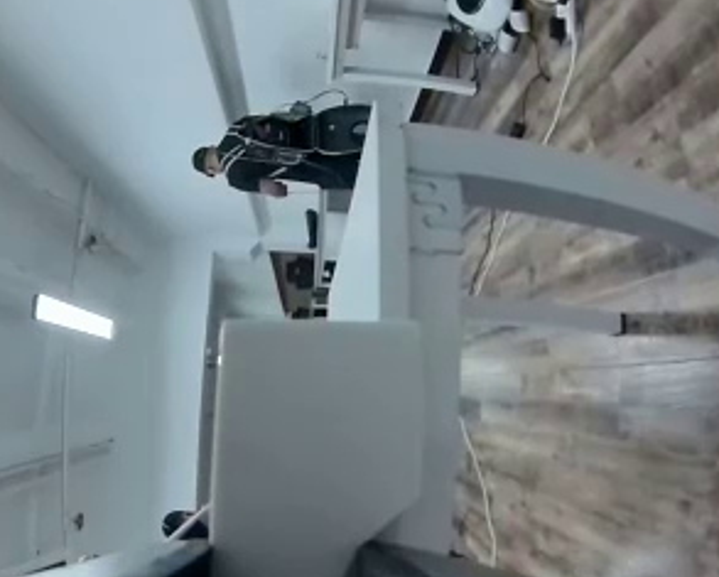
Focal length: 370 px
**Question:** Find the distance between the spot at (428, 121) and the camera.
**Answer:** 267.7cm from the camera.

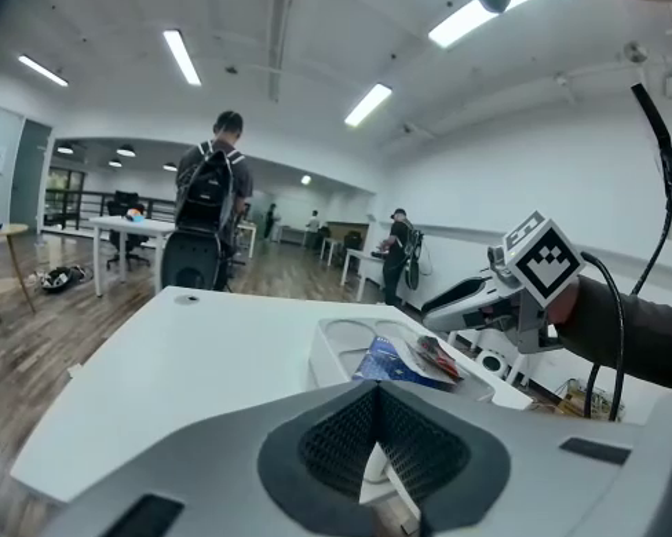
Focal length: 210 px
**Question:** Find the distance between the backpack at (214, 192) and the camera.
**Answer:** 116.5cm from the camera.

